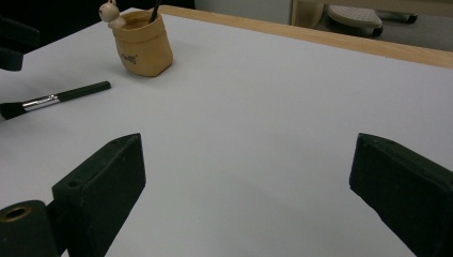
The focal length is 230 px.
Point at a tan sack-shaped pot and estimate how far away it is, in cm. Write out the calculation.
Position in the image: (143, 48)
Endpoints: (117, 51), (166, 37)
Span in pixels = sqrt((166 - 117)^2 + (51 - 37)^2) = 51 px
True span: about 7.7 cm
Depth = focal length * true span / span in pixels = 230 * 7.7 / 51 = 34.7 cm
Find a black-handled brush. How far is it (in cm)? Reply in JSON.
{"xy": [13, 109], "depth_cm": 32.3}
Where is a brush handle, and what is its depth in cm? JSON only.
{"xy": [90, 89], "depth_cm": 34.4}
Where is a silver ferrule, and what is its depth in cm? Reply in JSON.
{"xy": [42, 102], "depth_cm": 33.2}
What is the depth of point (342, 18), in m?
1.626
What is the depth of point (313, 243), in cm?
17.6
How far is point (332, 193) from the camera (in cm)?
20.2
